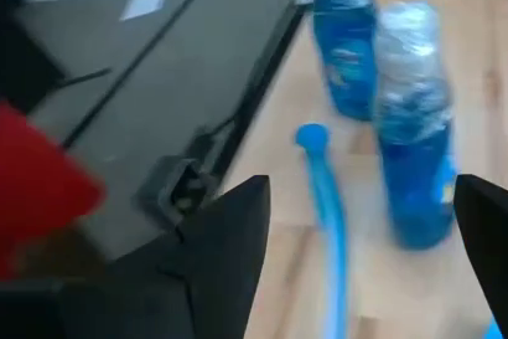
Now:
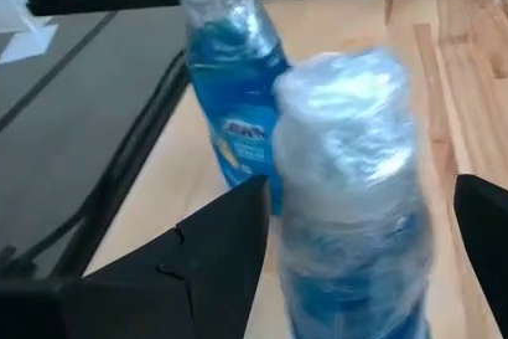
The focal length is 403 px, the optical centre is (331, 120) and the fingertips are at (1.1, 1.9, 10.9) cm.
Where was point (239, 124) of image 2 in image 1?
[344, 53]
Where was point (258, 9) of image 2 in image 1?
out of view
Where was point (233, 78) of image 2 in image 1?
[341, 21]
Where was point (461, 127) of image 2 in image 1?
out of view
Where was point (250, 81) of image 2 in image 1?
[353, 22]
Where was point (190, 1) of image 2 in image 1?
out of view
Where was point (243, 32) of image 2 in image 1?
out of view
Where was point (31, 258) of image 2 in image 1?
[212, 137]
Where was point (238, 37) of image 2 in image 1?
out of view
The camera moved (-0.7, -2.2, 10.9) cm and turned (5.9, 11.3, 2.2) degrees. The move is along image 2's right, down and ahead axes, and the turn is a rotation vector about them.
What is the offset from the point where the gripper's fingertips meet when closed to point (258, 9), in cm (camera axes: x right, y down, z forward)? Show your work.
Same point in image 1: out of view, so can't triangulate
Depth ≈ 18.2 cm
Right of the camera = (x − centre x) × depth ÷ focal length = (258 − 331) × 18.2 ÷ 403 = -3.3 cm
Down from the camera = (y − centre y) × depth ÷ focal length = (9 − 120) × 18.2 ÷ 403 = -5.0 cm
From the fingertips = (right, down, depth) − fingertips = (-3.3, -5.0, 18.2) − (1.1, 1.9, 10.9) = (-4.4, -6.9, 7.3) cm
Between the fingers? no
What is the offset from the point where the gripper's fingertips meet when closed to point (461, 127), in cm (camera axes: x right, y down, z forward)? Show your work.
Same point in image 1: out of view, so can't triangulate
Depth ≈ 29.5 cm
Right of the camera = (x − centre x) × depth ÷ focal length = (461 − 331) × 29.5 ÷ 403 = 9.5 cm
Down from the camera = (y − centre y) × depth ÷ focal length = (127 − 120) × 29.5 ÷ 403 = 0.5 cm
From the fingertips = (right, down, depth) − fingertips = (9.5, 0.5, 29.5) − (1.1, 1.9, 10.9) = (8.4, -1.4, 18.6) cm
Between the fingers? no
